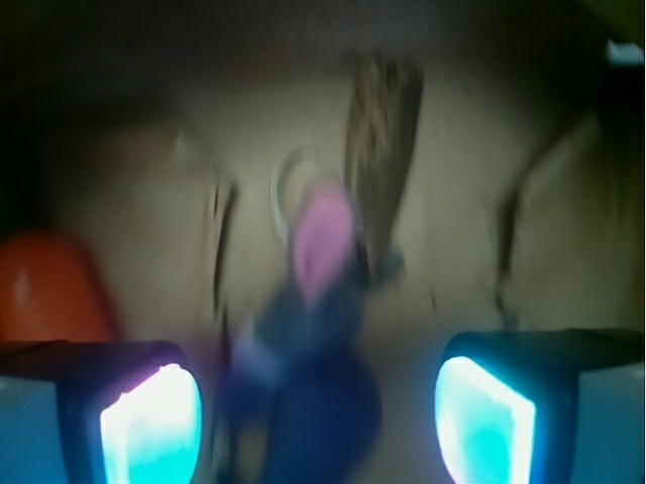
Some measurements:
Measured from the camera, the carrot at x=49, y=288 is 9.1 cm away.
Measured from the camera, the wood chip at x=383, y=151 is 10.8 cm away.
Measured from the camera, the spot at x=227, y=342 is 11.2 cm away.
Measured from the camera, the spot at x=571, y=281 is 11.9 cm away.
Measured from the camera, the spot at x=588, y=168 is 11.6 cm away.
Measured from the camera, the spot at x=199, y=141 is 10.8 cm away.
